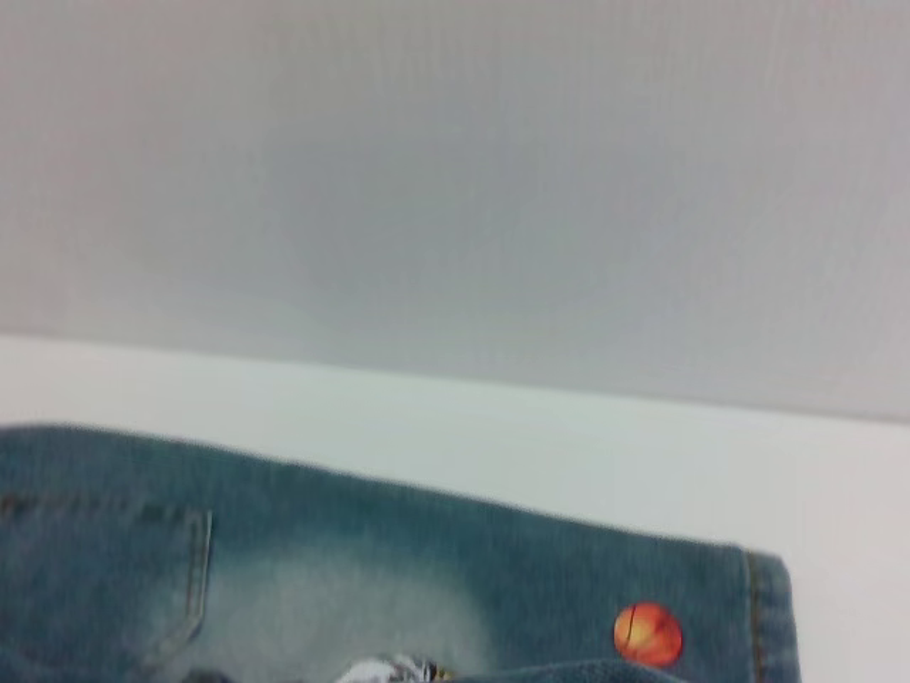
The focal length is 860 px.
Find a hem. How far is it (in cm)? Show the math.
Position in the image: (762, 611)
Edges: (751, 618), (794, 615)
Size in the image = √((794 - 751)² + (618 - 615)²) = 43 px
Real size ≈ 1.9 cm
Depth = focal length × real size / size in the image = 860 × 1.9 / 43 = 38.0 cm
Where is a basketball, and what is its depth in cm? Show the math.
Position in the image: (646, 632)
Edges: (614, 635), (681, 635)
Size in the image = 681 - 614 = 67 px
Real size ≈ 2.7 cm
Depth = focal length × real size / size in the image = 860 × 2.7 / 67 = 34.7 cm
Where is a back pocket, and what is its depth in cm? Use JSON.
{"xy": [114, 568], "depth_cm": 39.7}
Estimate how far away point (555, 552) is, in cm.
38.9
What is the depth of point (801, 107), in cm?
35.2
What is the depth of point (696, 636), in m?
0.351
